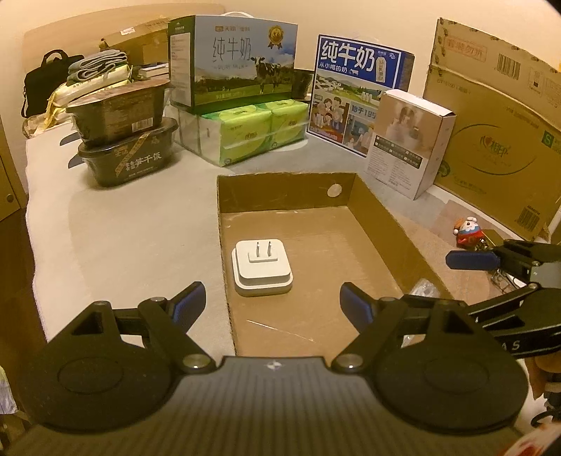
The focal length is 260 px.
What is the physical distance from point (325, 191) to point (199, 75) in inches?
12.32

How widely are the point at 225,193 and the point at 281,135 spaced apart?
0.275 meters

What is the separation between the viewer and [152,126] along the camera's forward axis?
1.414 feet

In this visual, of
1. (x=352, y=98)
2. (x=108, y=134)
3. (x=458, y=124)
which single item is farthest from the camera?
(x=352, y=98)

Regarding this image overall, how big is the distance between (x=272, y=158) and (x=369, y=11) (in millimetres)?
1014

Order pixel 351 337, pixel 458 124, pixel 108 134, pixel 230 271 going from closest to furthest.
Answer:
pixel 351 337 < pixel 230 271 < pixel 108 134 < pixel 458 124

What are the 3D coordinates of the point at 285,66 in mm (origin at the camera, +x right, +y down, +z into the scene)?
(27, -368, 542)

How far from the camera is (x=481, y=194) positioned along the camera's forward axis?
0.460 m

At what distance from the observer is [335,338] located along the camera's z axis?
0.802ft

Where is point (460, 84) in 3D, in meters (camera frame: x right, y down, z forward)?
(0.400, -0.294, 0.394)

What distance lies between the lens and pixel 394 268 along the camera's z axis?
12.15 inches

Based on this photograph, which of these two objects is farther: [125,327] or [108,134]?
[108,134]

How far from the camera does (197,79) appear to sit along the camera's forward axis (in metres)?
0.417

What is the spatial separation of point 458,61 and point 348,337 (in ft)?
1.896

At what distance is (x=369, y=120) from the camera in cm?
54.9

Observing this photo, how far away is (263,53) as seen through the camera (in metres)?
0.479

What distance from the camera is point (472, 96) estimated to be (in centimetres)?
38.6

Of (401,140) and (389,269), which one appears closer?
(389,269)

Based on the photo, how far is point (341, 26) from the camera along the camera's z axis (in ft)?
3.293

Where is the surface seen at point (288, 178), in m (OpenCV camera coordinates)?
(0.020, -0.062, 0.369)

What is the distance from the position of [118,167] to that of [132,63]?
3.055 ft

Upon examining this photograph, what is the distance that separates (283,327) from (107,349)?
21.6 centimetres

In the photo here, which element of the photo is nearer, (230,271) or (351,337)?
(351,337)
